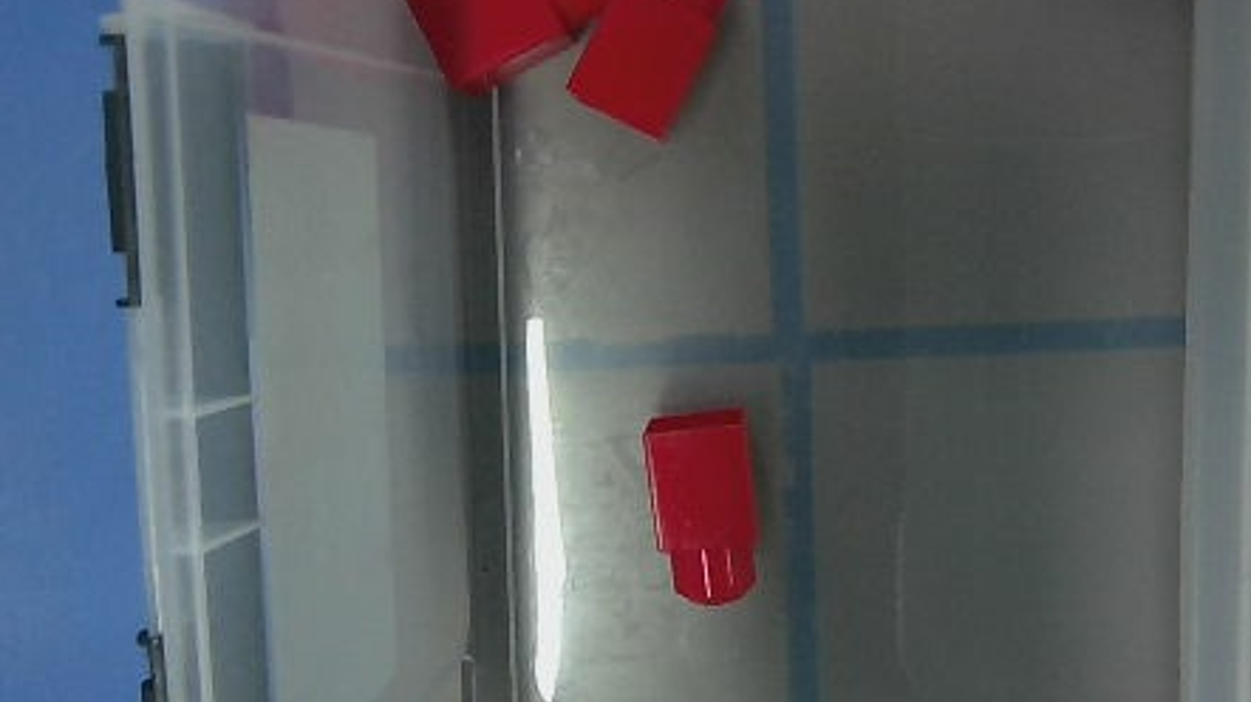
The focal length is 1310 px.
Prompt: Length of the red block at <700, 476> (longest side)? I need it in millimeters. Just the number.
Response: 59

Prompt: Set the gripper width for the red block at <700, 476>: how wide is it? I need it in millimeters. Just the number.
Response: 30

